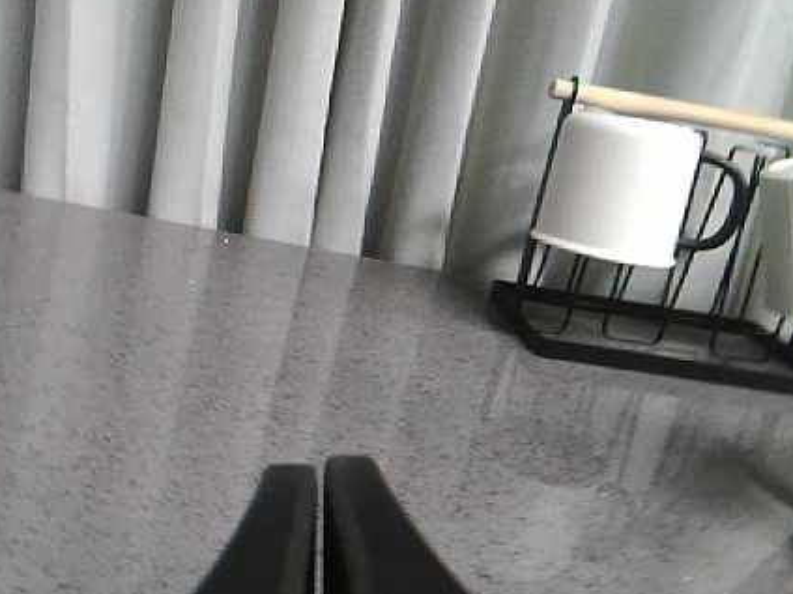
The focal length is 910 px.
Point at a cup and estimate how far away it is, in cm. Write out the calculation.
Location: (623, 170)
Edges: (551, 171), (742, 215)
Apparent size = sqrt((742 - 551)^2 + (215 - 171)^2) = 196 px
Real size: about 12.9 cm
Depth = focal length * real size / apparent size = 910 * 12.9 / 196 = 59.9 cm
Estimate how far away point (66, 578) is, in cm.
31.0
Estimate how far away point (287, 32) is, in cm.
73.3
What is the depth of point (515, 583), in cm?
36.0
